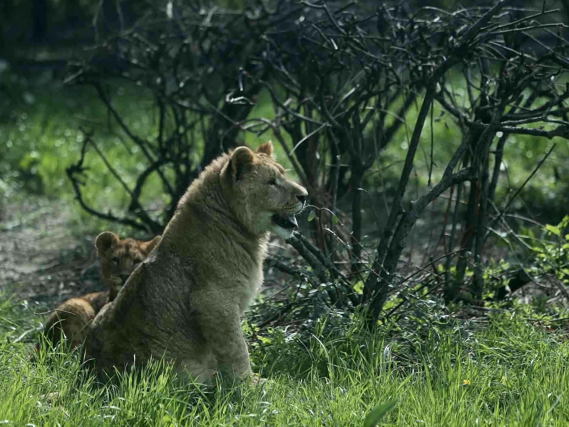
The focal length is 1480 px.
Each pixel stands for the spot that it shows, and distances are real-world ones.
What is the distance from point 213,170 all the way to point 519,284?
122 inches

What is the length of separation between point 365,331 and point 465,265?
1806mm

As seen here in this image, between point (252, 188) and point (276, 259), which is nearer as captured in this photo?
point (252, 188)

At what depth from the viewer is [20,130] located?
2292 cm

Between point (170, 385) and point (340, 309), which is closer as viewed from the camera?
point (170, 385)

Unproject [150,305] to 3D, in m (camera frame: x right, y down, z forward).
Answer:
(-0.75, 0.51, 8.23)

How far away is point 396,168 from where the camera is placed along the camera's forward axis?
64.7 feet

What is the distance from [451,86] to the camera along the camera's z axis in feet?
35.2

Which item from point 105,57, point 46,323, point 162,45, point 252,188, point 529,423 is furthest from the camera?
point 105,57

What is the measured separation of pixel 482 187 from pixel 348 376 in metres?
2.93

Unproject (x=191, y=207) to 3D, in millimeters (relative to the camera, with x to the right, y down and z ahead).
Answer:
(-549, -38, 8685)

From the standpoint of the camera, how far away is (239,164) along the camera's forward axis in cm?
851

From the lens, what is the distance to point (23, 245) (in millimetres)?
15875

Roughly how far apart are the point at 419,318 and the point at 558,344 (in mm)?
932

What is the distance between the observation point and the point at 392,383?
8042 mm

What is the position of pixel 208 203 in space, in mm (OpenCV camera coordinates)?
(-445, -61, 8693)

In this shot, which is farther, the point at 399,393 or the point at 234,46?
the point at 234,46

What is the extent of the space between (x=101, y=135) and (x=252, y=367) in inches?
597

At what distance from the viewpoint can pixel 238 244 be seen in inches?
344

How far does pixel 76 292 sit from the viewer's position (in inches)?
514

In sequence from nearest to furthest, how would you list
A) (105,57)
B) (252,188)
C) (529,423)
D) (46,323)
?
(529,423) < (252,188) < (46,323) < (105,57)

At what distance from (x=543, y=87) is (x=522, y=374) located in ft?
21.9

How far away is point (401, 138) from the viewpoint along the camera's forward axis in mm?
22119
